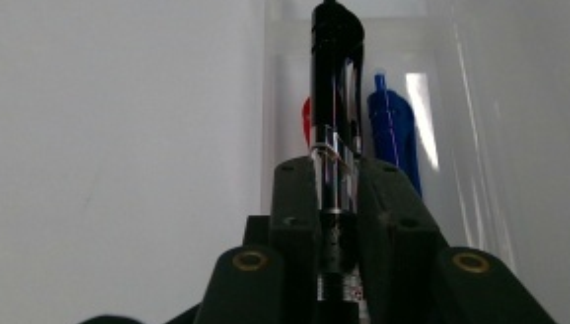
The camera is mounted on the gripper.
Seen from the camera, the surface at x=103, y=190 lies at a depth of 6.4 inches.
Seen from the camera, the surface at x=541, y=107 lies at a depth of 6.5 inches.
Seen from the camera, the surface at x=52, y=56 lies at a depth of 7.3 inches.
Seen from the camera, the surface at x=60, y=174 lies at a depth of 6.5 inches.
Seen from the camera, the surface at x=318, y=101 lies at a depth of 4.3 inches.
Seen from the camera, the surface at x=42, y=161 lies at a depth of 6.6 inches.
